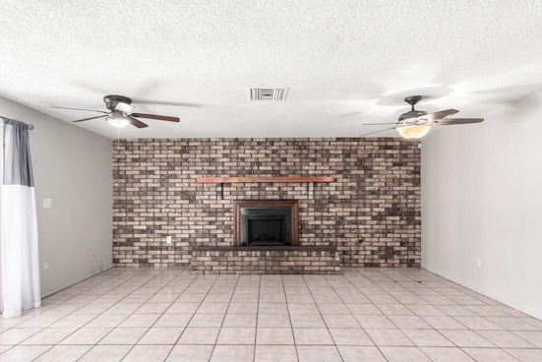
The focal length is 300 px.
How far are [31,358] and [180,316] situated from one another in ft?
4.31

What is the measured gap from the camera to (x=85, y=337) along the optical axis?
271 cm

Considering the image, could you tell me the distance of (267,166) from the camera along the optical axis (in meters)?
5.79

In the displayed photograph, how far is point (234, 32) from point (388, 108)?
101 inches

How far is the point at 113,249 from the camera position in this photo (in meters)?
5.65

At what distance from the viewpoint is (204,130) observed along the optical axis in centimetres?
508

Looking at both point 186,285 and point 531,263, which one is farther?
point 186,285

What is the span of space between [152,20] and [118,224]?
474cm

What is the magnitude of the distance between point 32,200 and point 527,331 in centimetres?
549

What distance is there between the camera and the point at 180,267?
5.65 meters

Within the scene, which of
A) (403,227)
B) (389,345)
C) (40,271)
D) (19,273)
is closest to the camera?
(389,345)

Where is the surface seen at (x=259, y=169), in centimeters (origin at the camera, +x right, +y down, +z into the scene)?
(-23, -21, 578)

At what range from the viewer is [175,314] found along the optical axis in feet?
10.9

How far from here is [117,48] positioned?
2259mm

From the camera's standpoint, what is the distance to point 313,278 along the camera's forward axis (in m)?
4.91

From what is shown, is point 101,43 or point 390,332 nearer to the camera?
point 101,43

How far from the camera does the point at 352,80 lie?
9.77 ft

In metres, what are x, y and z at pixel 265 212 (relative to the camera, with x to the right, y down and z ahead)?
(-0.12, 0.61, 5.73)

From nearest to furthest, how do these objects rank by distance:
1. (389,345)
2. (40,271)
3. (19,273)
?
(389,345) → (19,273) → (40,271)

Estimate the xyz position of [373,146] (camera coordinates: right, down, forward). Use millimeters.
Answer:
(1935, -657, 5855)

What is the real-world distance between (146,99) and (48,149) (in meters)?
1.79

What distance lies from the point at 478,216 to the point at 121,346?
4625 mm

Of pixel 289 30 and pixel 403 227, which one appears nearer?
pixel 289 30
